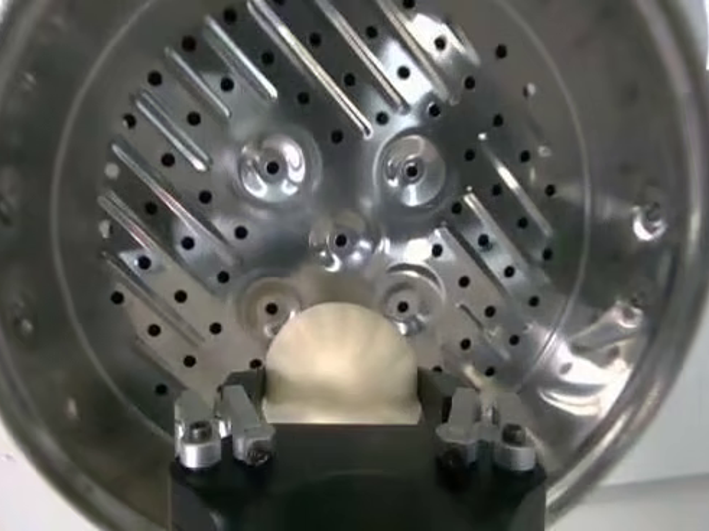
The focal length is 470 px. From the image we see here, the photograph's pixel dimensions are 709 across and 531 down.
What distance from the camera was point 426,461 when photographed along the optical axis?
151 millimetres

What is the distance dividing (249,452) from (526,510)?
82mm

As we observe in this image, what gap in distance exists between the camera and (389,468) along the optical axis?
0.145m

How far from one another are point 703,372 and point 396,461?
1.572ft

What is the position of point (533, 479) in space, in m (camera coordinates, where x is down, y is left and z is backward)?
(0.065, -0.054, -0.147)

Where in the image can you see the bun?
[338,364]

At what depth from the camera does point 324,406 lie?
0.217 metres

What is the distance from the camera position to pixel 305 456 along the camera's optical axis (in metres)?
0.149

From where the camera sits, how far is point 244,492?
0.130 meters

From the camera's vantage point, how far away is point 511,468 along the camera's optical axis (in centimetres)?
15.0

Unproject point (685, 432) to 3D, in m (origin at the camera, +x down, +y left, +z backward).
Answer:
(0.170, -0.336, -0.505)

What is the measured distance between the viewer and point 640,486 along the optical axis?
504mm

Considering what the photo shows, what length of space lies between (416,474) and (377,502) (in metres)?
0.019

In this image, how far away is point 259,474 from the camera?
13.9 cm
